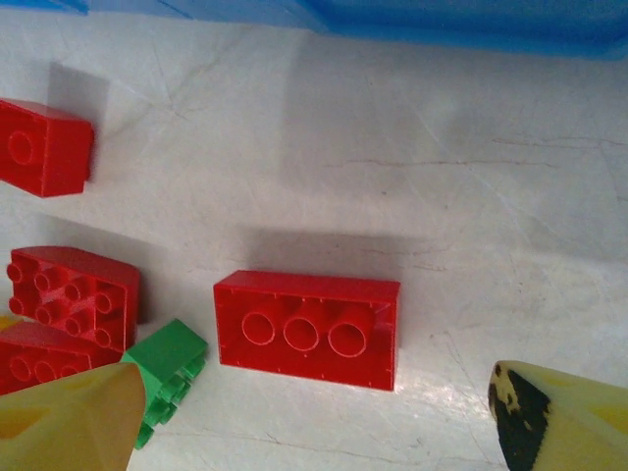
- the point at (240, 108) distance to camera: 143 millimeters
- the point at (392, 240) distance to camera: 137 millimeters
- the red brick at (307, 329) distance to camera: 132 millimeters
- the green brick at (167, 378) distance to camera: 146 millimeters
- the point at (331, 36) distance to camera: 128 millimeters
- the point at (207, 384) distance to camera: 177 millimeters
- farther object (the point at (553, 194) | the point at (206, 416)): The point at (206, 416)
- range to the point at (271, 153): 143 millimeters
